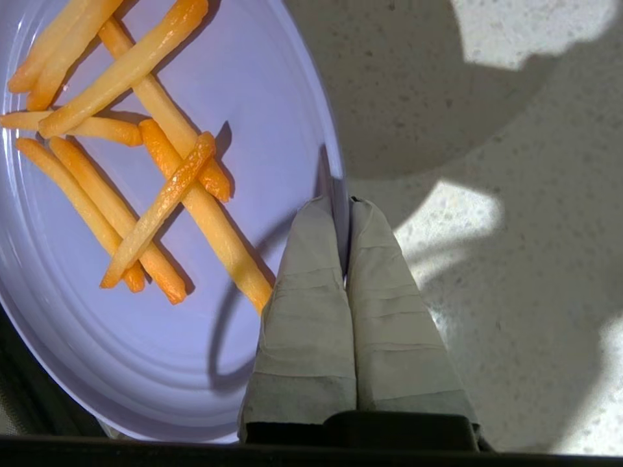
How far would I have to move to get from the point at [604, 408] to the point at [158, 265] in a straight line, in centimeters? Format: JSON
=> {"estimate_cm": 24.3}
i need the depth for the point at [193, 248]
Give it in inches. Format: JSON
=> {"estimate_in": 7.7}
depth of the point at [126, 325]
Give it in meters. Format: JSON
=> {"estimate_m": 0.221}
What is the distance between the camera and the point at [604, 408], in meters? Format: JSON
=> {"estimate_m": 0.223}
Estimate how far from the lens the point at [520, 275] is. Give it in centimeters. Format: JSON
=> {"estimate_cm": 22.6}
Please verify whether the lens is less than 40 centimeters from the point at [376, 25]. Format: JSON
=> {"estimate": true}
